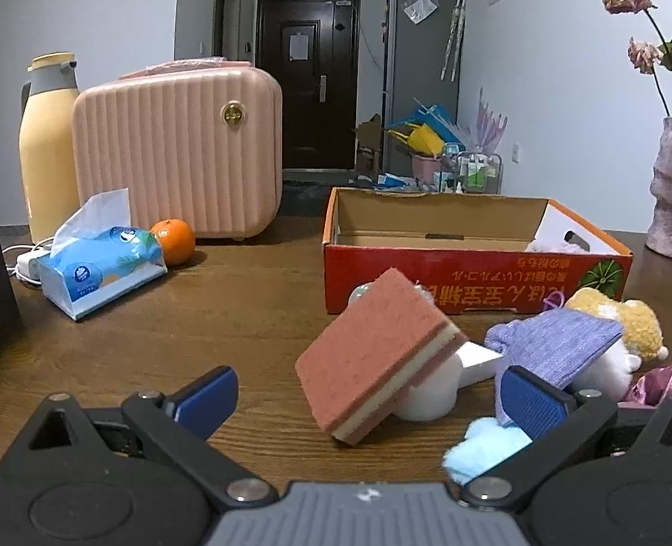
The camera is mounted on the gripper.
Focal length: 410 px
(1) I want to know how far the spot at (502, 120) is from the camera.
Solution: Estimated at 77.7 inches.
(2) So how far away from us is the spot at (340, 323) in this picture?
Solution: 11.0 inches or so.
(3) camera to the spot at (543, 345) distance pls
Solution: It's about 9.2 inches away.
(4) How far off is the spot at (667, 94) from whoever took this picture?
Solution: Around 28.4 inches.
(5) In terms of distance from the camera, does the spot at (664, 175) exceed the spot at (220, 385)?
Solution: Yes
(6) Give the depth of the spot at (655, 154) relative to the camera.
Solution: Close to 32.3 inches.
